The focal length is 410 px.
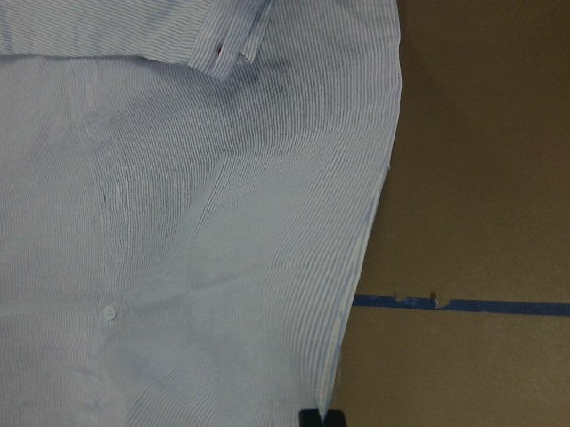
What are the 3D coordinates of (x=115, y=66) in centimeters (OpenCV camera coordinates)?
(-14.3, -12.3, 34.5)

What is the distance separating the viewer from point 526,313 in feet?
0.966

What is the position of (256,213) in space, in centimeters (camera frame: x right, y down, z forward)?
(-2.3, 0.1, 31.0)

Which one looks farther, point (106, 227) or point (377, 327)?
point (106, 227)

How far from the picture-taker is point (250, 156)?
32.7cm

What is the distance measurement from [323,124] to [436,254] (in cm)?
12.9

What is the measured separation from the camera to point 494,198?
0.285 meters

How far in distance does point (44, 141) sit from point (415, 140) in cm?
33.7

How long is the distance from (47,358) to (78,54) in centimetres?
29.5

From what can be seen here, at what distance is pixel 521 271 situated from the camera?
0.958ft

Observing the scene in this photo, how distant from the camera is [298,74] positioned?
0.989 feet

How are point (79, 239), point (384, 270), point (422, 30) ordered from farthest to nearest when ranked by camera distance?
1. point (79, 239)
2. point (384, 270)
3. point (422, 30)

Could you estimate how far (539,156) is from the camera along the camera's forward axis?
26.9 centimetres

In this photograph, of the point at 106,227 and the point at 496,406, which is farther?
the point at 106,227

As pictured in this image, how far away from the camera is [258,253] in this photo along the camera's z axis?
0.289m

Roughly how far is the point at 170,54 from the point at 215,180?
4.05 inches

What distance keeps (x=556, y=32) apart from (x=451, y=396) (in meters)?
0.267

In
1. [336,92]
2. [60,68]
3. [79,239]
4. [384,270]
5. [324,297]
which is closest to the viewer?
[324,297]

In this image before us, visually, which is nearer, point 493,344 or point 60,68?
point 493,344

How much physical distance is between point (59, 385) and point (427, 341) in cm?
35.1

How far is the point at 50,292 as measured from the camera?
0.421 meters

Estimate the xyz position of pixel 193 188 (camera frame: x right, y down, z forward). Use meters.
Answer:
(-0.078, -0.020, 0.349)

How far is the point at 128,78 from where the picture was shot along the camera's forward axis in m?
0.344
